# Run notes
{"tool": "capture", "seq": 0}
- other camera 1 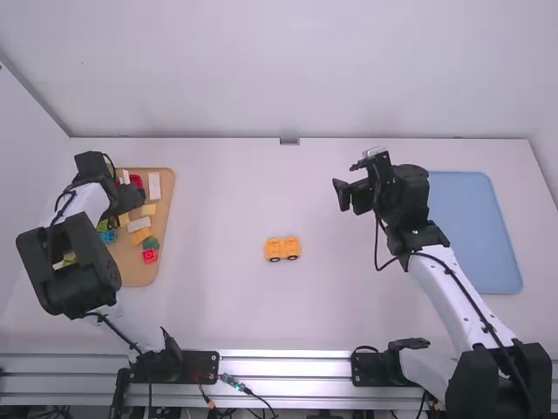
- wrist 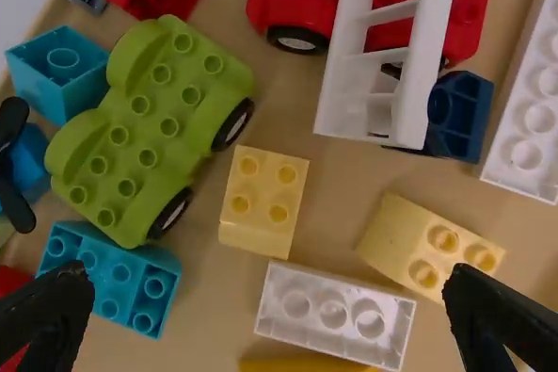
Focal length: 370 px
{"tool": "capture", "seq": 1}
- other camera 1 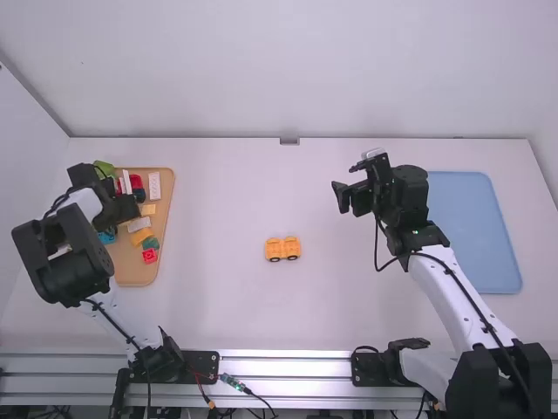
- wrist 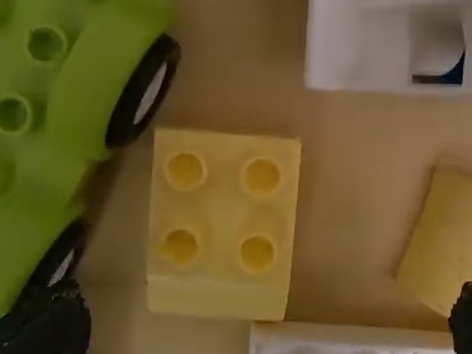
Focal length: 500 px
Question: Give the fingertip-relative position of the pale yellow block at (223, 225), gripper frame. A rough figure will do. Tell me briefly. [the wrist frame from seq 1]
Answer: Shift 1 centimeter left, 1 centimeter up and 2 centimeters forward.

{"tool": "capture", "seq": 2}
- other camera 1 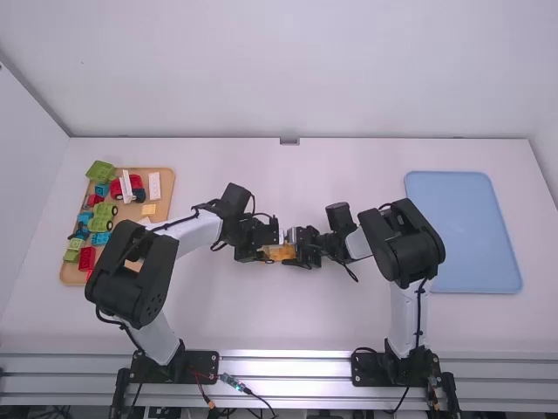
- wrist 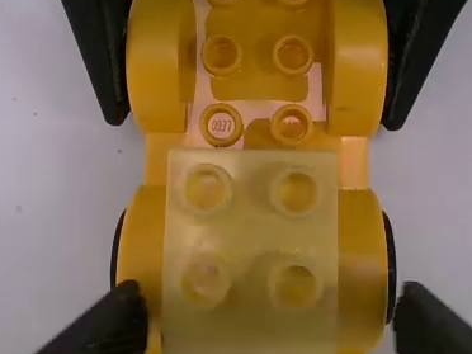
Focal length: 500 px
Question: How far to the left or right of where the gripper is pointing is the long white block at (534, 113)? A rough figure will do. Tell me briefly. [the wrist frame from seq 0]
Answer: Roughly 11 centimeters right for the long white block at (534, 113).

